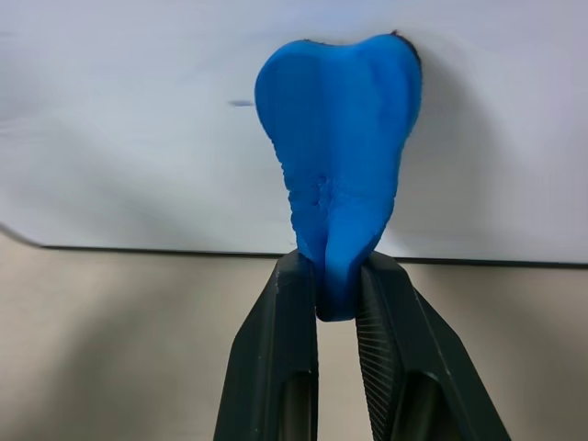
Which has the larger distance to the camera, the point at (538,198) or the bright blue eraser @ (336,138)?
point at (538,198)
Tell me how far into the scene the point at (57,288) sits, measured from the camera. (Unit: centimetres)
19.5
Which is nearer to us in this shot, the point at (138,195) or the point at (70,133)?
point at (70,133)
